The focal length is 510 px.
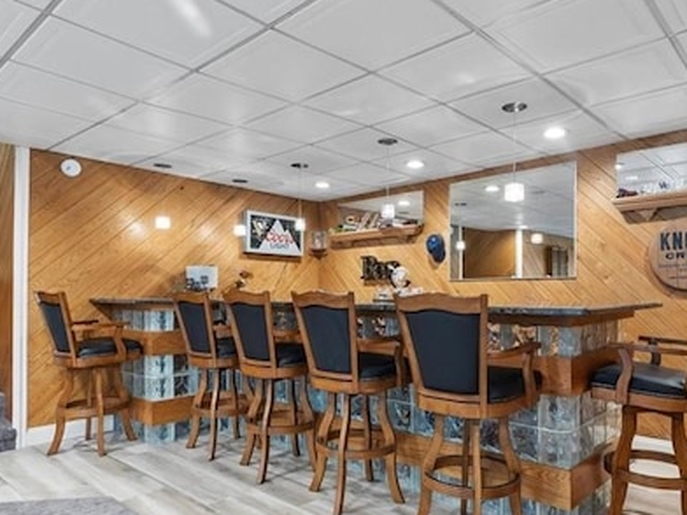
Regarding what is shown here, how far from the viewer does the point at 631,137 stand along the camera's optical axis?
3.76 meters

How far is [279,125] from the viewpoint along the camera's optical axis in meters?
3.77

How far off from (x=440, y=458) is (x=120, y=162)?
3.93 m

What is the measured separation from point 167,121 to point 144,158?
3.78 ft

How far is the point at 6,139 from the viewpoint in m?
4.31

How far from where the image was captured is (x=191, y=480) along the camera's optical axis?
3.24 meters

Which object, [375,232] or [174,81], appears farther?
[375,232]

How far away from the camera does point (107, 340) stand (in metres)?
4.15

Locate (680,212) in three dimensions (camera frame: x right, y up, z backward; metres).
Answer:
(2.50, 0.33, -3.55)

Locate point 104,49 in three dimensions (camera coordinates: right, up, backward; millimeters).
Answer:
(-1150, 1003, -2714)

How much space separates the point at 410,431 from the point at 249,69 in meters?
2.23

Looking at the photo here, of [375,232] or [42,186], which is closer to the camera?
[42,186]

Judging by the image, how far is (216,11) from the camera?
2.33 metres

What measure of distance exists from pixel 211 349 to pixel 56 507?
123cm

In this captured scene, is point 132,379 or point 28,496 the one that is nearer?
point 28,496

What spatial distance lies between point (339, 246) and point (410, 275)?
1.17 meters

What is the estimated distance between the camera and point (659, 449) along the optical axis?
3.46m

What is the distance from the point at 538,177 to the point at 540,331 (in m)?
2.40

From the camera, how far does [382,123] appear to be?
12.0 ft

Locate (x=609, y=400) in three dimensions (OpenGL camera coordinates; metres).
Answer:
(1.25, -0.67, -2.23)

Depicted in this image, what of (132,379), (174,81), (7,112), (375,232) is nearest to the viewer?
(174,81)

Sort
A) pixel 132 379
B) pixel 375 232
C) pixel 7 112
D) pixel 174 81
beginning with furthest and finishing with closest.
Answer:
1. pixel 375 232
2. pixel 132 379
3. pixel 7 112
4. pixel 174 81

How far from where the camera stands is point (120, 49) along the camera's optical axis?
2708 millimetres
